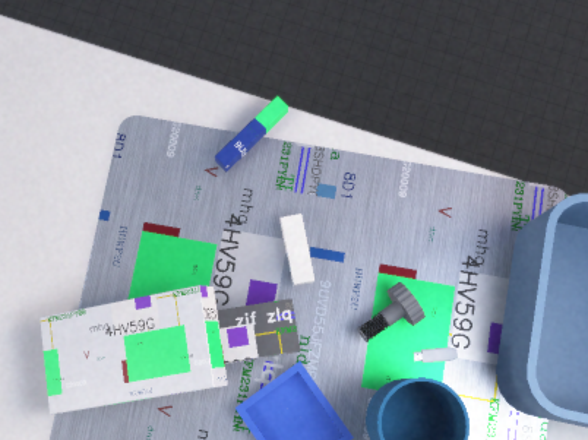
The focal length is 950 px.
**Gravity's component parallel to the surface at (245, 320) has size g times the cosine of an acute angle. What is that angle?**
90°

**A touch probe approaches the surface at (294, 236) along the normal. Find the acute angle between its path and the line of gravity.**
0°

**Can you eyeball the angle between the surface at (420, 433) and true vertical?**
90°

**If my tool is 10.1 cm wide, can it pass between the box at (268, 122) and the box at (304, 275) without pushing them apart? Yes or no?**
No

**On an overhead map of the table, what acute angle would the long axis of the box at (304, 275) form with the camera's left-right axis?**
79°

